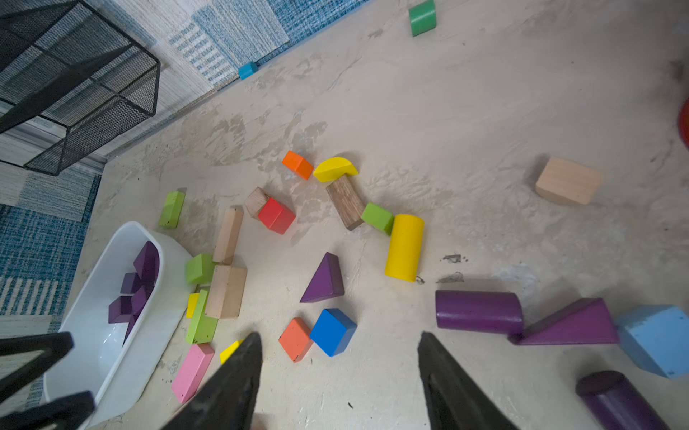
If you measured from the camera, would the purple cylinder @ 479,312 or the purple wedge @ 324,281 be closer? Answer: the purple cylinder
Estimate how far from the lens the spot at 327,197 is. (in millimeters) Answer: 315 millimeters
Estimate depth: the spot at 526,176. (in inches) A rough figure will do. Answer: 9 inches
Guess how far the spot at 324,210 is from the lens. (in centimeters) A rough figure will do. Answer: 31 centimeters
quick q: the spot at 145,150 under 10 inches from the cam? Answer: no
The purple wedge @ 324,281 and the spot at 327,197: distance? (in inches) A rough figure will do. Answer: 4 inches
